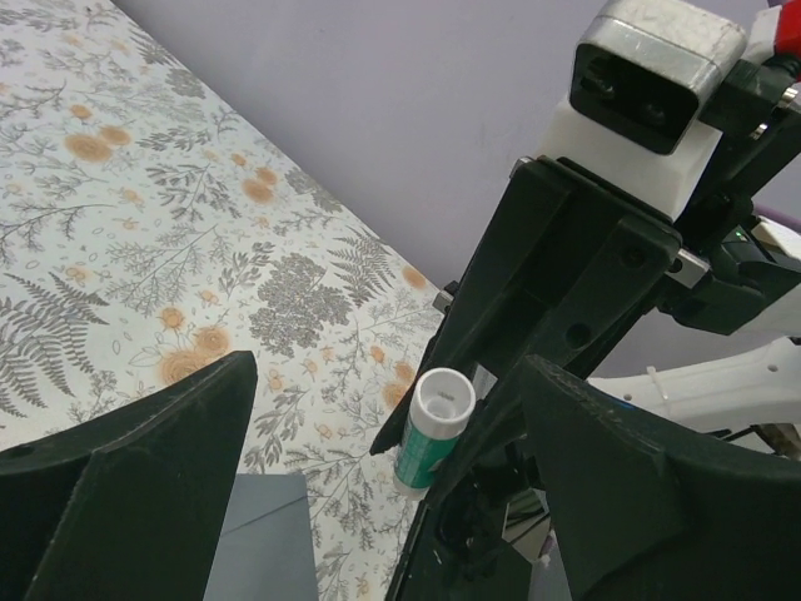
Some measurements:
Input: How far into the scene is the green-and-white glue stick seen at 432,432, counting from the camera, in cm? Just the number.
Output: 15.5
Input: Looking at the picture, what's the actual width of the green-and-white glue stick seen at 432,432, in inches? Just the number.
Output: 0.7
